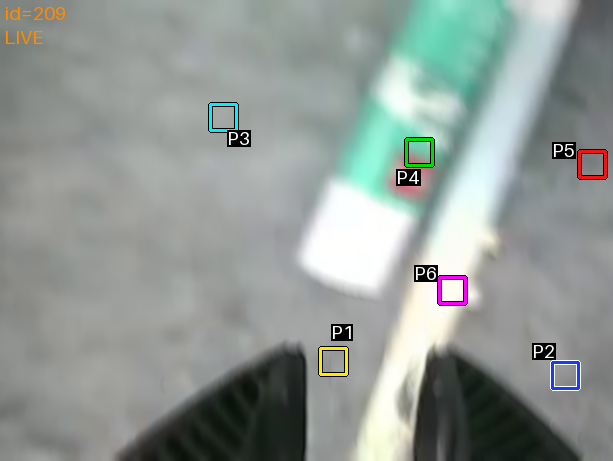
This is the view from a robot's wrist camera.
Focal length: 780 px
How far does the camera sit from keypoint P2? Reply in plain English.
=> Close to 7.5 in.
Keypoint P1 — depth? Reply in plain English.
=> It's roughly 7.8 in from the lens.
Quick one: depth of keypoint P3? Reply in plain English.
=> Somewhere near 7.5 in.
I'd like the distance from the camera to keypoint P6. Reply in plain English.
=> It's about 7.1 in away.
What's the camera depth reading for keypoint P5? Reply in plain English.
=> Maybe 7.1 in.
